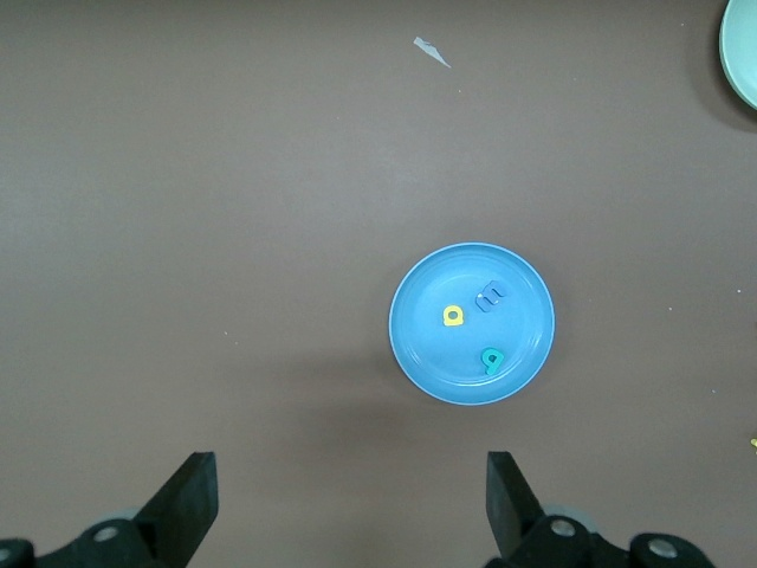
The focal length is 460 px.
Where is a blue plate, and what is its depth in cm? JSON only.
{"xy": [471, 314], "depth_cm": 56.6}
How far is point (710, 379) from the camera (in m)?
0.57
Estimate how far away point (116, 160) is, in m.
0.57
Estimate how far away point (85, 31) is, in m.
0.56
